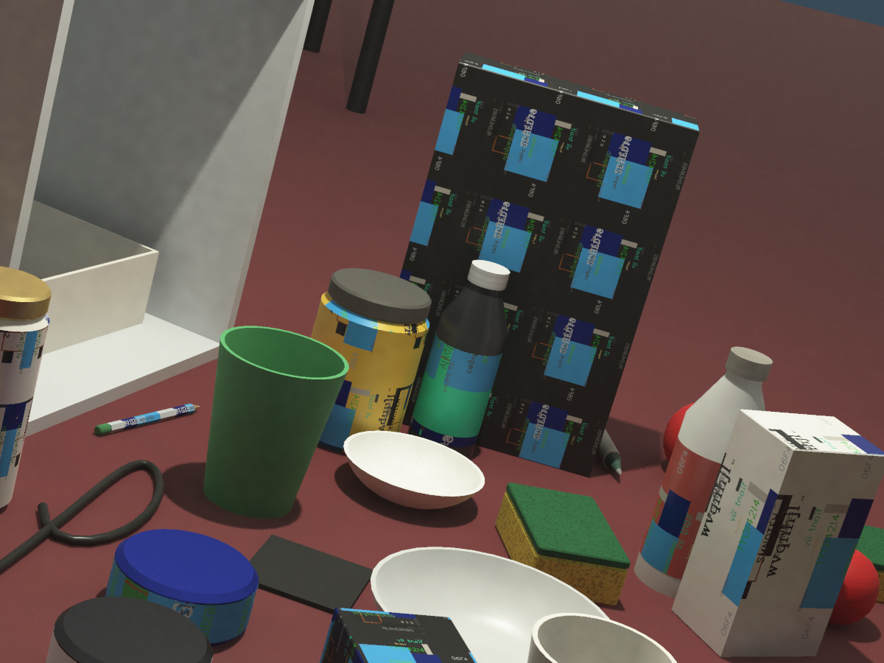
Depth check: which is nearer the camera, the box seen at (778,534) or the bottle seen at (463,362)?
The box.

Could you work out the distance between the box seen at (778,534) and the bottle seen at (463,362)?
1.0 feet.

What is the true 3D distance from point (277,167) to the pencil seen at (144,419)?
2.8 feet.

For this image, determine the depth of point (857,548).
4.6 feet.

